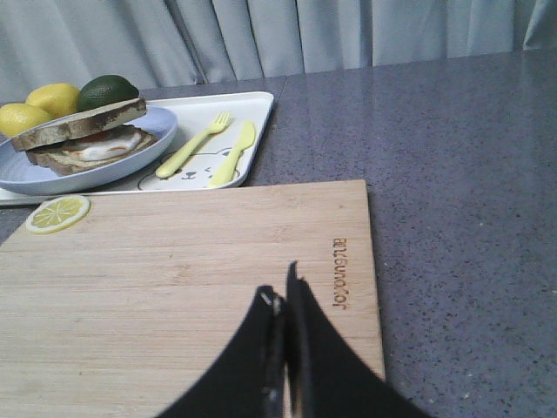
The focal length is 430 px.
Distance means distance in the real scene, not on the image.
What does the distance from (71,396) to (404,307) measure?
21.3 cm

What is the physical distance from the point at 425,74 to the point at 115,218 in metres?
0.491

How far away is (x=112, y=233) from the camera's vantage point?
15.08 inches

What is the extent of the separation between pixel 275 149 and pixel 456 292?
0.913ft

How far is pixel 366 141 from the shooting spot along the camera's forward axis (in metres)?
0.496

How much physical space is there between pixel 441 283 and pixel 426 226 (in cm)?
6.5

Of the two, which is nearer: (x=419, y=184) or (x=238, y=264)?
(x=238, y=264)

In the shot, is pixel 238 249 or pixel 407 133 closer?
pixel 238 249

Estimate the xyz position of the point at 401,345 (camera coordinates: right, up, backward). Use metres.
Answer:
(0.078, -0.090, -0.266)

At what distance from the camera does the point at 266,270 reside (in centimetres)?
31.5

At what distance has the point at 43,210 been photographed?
426 millimetres

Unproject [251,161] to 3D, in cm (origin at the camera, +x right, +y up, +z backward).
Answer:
(-2.7, 4.3, -49.3)

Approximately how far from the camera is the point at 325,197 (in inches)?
15.02

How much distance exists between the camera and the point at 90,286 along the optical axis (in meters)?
0.330

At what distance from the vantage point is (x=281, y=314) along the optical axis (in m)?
0.095

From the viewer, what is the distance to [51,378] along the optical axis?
265 millimetres

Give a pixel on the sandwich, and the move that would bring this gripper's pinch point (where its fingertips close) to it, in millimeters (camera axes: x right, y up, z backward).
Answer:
(83,140), offset (-220, 98, -369)

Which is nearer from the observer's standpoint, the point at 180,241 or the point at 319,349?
the point at 319,349
